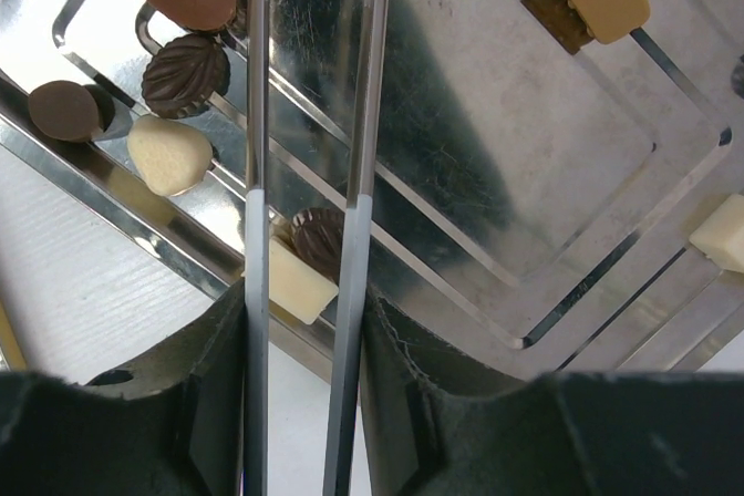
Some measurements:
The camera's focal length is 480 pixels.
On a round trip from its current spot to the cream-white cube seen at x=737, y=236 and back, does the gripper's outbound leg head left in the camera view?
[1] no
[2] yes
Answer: 1
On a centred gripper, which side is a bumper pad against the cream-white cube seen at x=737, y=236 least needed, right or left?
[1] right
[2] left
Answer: 2
